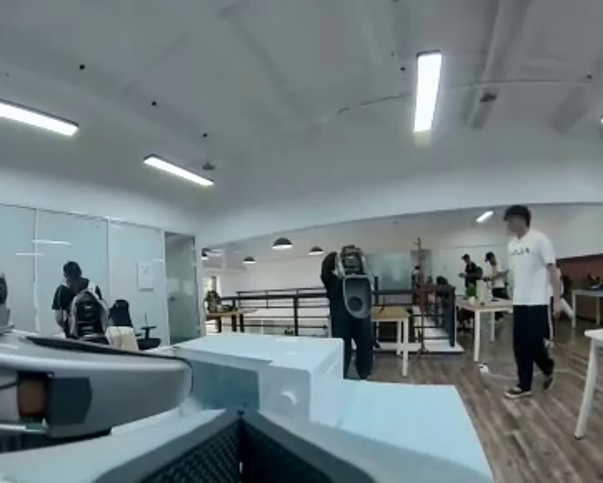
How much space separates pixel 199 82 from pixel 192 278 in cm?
348.8

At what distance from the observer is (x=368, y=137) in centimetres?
416.9

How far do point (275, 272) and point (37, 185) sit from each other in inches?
190.55

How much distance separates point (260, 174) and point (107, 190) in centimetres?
269.4

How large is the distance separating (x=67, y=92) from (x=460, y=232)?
7795 millimetres

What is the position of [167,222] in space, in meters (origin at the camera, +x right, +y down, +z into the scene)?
(-2.397, -0.414, 4.143)

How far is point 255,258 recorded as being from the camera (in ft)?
19.602

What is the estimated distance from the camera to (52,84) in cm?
176.6

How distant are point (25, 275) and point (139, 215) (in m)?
2.000

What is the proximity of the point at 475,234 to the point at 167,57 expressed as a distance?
22.516 feet

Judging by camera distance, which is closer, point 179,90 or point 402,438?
point 402,438

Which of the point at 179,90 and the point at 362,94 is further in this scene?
the point at 362,94

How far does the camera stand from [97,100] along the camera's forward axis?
2295 mm

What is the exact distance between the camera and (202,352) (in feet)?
1.879

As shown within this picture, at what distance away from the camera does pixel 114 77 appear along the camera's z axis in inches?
85.24

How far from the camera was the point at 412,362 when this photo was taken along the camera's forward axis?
10.252ft

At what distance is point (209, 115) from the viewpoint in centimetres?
332.7

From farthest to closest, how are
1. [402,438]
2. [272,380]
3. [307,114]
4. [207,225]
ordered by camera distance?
[207,225] → [307,114] → [402,438] → [272,380]

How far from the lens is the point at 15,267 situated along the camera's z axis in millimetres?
1704

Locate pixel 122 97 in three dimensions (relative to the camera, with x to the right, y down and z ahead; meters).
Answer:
(-2.068, -1.893, 2.453)

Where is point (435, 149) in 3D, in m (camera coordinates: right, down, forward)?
(2.094, -1.455, 3.813)

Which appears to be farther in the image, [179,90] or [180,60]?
[179,90]

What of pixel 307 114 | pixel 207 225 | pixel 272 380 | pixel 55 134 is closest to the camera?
pixel 272 380
